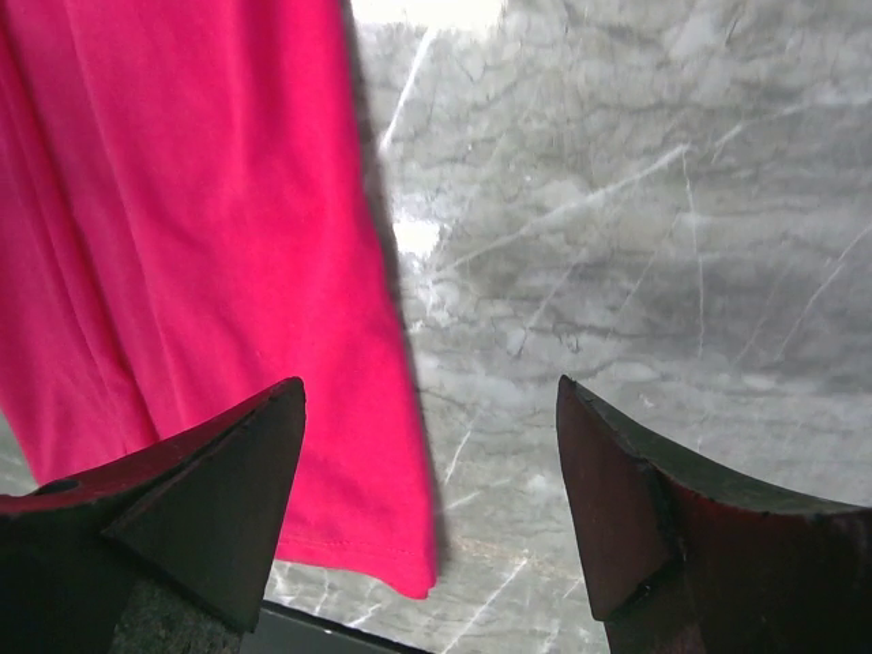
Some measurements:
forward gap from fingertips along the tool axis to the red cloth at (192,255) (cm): 6.9
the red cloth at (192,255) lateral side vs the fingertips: left
